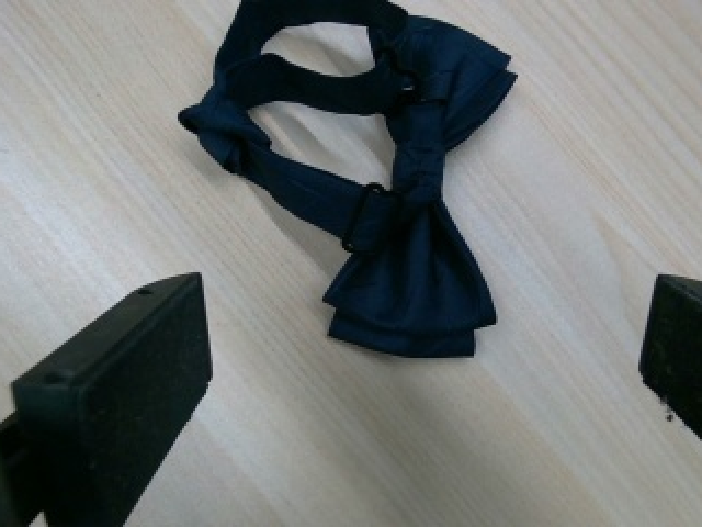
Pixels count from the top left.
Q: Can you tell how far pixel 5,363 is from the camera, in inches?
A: Approximately 6 in
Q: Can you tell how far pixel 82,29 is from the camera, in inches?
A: Approximately 6 in
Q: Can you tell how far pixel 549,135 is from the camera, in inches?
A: Approximately 7 in
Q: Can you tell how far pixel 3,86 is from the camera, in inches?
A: Approximately 6 in
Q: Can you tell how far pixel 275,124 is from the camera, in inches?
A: Approximately 6 in
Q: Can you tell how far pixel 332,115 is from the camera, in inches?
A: Approximately 7 in
